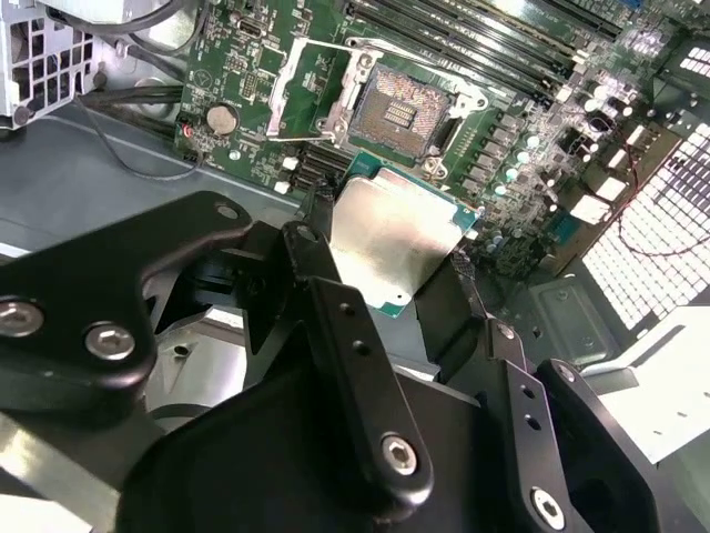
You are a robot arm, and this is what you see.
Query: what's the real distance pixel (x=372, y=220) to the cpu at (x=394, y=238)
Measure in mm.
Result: approximately 9 millimeters
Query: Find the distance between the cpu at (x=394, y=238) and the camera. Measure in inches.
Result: approximately 5.8 inches
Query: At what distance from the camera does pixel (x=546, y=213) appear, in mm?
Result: approximately 344 millimeters
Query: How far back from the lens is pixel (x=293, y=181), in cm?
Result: approximately 32.5 centimeters
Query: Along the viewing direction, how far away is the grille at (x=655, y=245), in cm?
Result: approximately 26.7 centimeters
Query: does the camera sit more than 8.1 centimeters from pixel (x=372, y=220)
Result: yes
